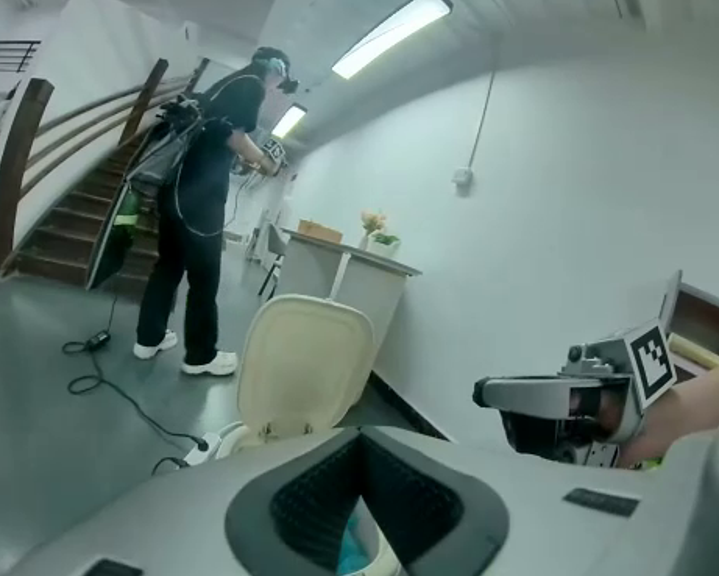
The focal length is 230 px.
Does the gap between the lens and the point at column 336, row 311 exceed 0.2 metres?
yep
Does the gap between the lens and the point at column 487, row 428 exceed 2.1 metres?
nope
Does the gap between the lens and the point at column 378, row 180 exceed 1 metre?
yep
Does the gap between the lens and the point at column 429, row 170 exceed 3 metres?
nope
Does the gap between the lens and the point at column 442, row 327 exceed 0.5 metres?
yep
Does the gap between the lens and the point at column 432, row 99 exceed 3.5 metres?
nope
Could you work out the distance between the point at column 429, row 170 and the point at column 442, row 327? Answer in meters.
1.01 metres
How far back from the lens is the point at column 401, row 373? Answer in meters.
1.29 metres
